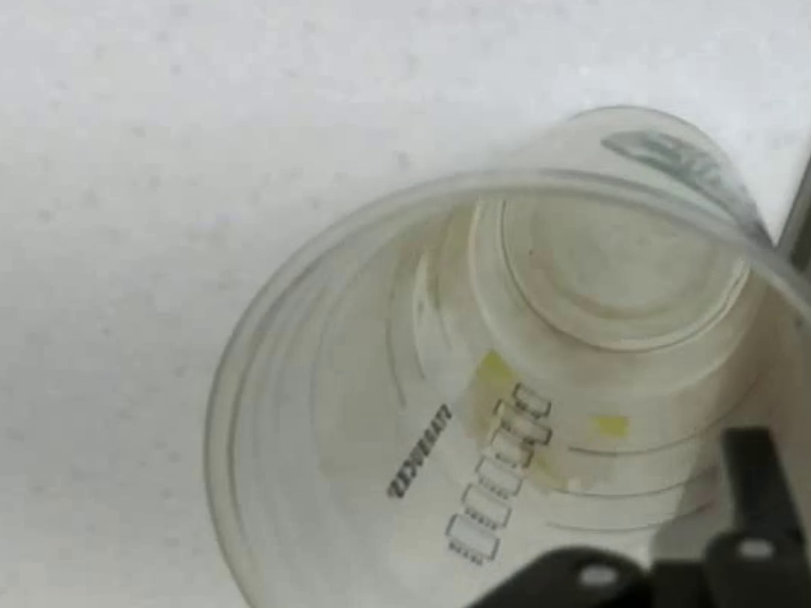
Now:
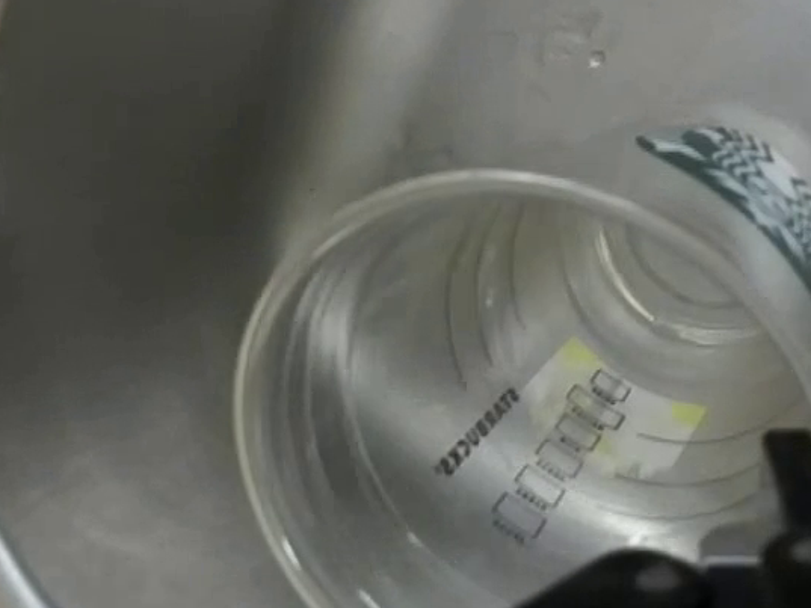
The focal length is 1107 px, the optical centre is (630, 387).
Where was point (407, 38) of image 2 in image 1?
hidden
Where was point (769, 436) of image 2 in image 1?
on the gripper
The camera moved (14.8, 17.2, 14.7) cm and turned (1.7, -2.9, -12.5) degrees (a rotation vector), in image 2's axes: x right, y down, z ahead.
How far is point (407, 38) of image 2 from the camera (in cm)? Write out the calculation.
Same point in image 1: hidden, so can't triangulate
Depth ≈ 36.7 cm
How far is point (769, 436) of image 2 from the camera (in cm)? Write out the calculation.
Same point in image 1: it moves with the camera, so can't triangulate
Depth ≈ 16.9 cm
